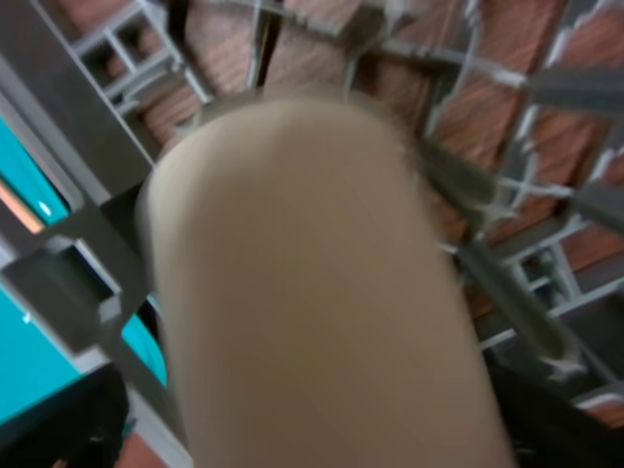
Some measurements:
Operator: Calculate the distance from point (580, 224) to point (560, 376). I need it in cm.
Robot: 6.3 cm
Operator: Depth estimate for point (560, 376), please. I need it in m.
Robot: 0.171 m
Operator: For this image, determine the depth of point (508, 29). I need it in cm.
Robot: 16.8 cm
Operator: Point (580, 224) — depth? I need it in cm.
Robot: 17.9 cm
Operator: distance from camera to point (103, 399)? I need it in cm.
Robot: 8.2 cm
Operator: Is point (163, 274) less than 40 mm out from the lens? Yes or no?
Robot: no
